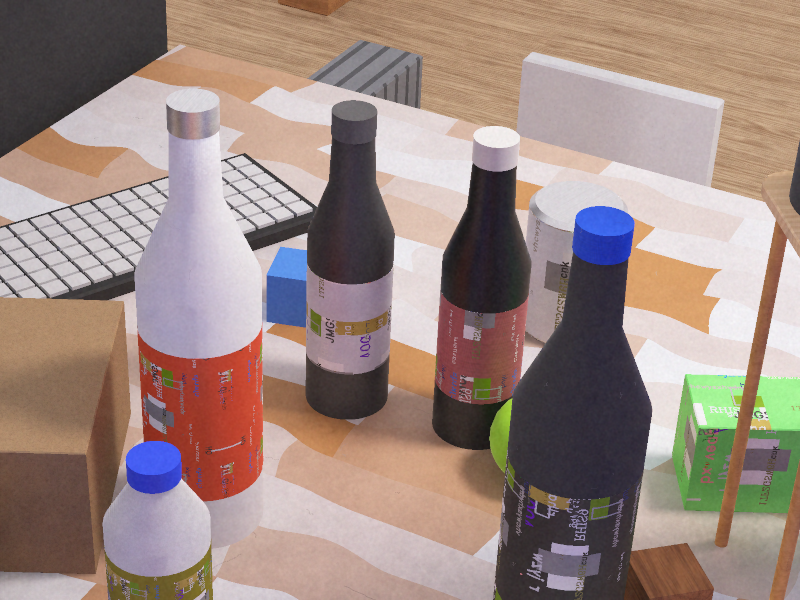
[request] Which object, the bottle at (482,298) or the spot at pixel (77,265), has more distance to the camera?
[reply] The spot at pixel (77,265)
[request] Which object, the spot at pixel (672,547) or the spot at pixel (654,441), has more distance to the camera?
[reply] The spot at pixel (654,441)
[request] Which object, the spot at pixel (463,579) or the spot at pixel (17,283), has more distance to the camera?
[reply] The spot at pixel (17,283)
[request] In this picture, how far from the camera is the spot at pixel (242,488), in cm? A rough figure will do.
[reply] 105cm
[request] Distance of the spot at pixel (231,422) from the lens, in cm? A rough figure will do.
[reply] 102cm
